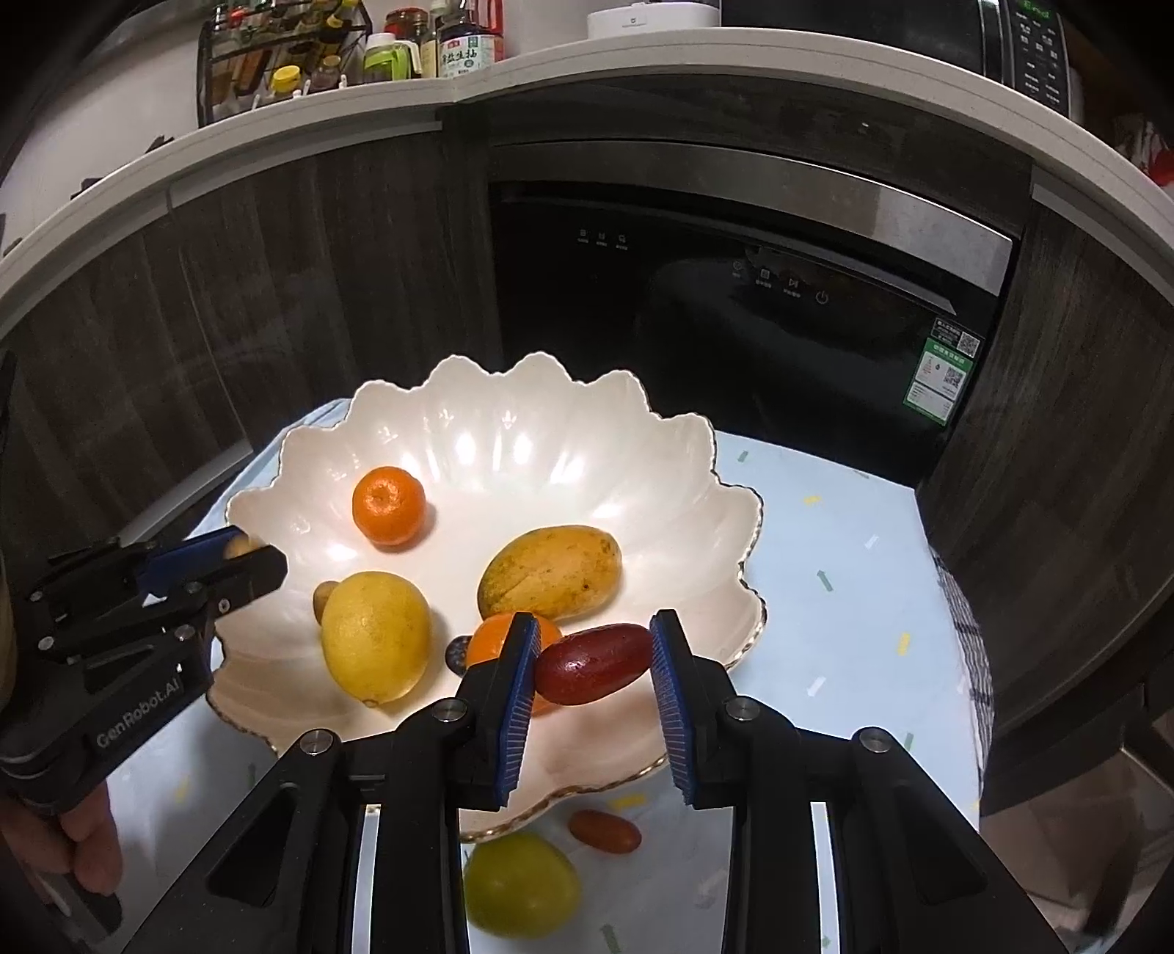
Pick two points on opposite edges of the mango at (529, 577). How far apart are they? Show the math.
Real size ≈ 7.0 cm
Edge pixels: (479, 583), (622, 568)
Size in pixels = √((622 − 479)² + (583 − 568)²) = 144 px
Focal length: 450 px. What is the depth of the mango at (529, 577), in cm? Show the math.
Distance = focal length × real size / size in pixels = 450 × 7.0 / 144 = 21.9 cm
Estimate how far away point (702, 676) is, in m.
0.086
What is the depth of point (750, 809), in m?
0.049
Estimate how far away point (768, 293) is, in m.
0.351
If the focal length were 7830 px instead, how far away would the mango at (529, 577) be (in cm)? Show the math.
Distance = focal length × real size / size in pixels = 7830 × 7.0 / 144 = 380.6 cm
